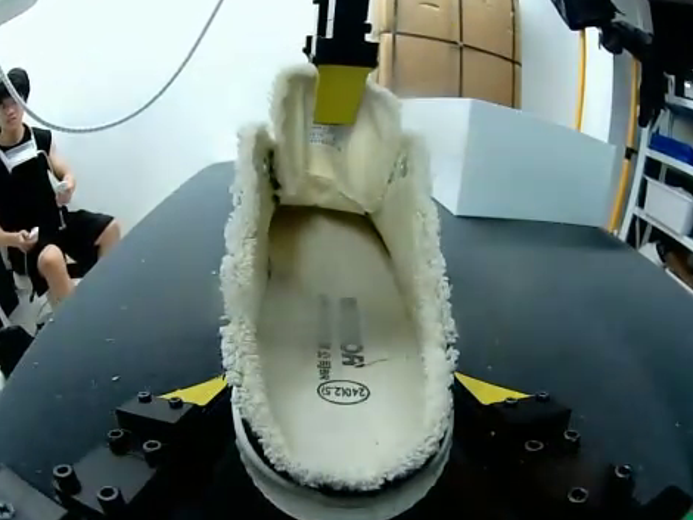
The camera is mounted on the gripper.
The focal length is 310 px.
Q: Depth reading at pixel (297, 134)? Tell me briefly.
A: The distance from the camera to pixel (297, 134) is 5.7 inches.
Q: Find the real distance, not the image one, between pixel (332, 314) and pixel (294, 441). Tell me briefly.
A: The estimated distance from pixel (294, 441) to pixel (332, 314) is 2.5 inches.
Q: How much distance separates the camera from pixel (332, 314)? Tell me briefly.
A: Pixel (332, 314) sits 5.2 inches from the camera.
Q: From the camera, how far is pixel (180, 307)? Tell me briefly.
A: The distance between the lens and pixel (180, 307) is 6.9 inches.
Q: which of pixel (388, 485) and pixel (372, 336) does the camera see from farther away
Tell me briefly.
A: For pixel (388, 485) versus pixel (372, 336), the deeper object is pixel (372, 336).
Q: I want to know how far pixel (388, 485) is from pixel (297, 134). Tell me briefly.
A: Pixel (388, 485) and pixel (297, 134) are 5.8 inches apart.
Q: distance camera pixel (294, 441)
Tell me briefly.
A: In camera coordinates, pixel (294, 441) has a depth of 2.9 inches.
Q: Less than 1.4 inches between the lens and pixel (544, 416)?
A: no
